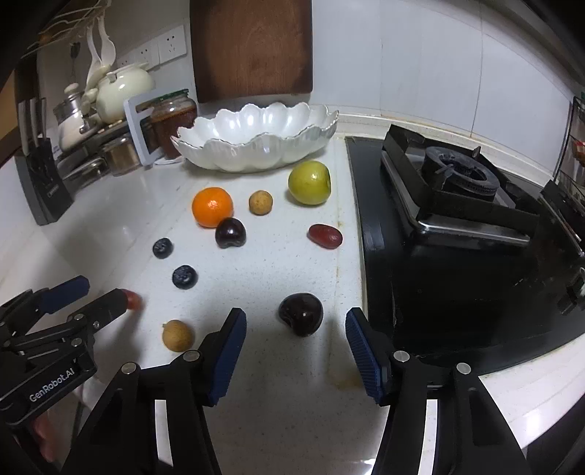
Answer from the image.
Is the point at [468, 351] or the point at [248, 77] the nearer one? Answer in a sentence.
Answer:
When the point at [468, 351] and the point at [248, 77] are compared by distance to the camera, the closer is the point at [468, 351].
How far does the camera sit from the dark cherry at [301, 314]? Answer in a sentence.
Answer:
From the viewpoint of this photo, the dark cherry at [301, 314] is 13.7 cm away.
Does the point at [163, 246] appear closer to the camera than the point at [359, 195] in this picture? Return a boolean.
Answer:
true
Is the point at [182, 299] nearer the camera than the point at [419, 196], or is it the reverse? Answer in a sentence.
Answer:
Of the point at [182, 299] and the point at [419, 196], nearest the camera position is the point at [182, 299].
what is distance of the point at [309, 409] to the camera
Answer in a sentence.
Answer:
Measured from the camera, the point at [309, 409] is 11.0 cm away.
